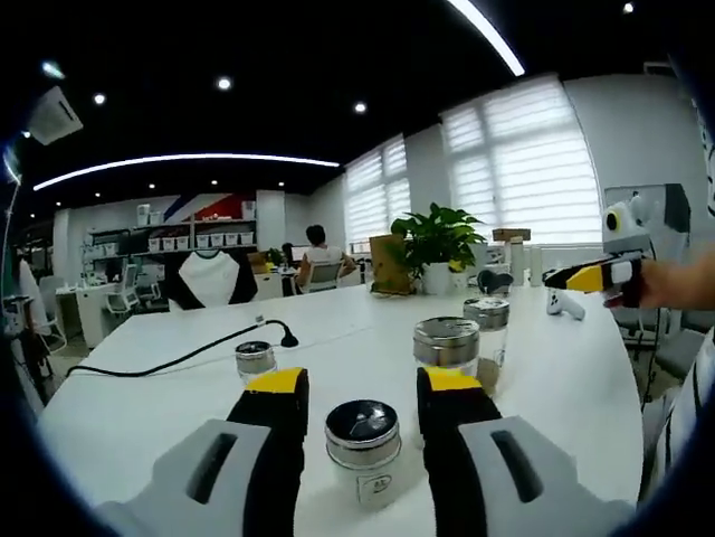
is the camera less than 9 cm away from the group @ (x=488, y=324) nope
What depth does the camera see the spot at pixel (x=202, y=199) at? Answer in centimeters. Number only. 406.8
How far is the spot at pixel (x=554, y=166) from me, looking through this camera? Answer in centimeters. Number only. 153.1
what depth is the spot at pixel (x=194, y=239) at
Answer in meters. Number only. 3.747
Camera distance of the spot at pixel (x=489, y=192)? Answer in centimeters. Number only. 216.5
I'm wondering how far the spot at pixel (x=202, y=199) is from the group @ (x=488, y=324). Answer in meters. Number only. 5.519
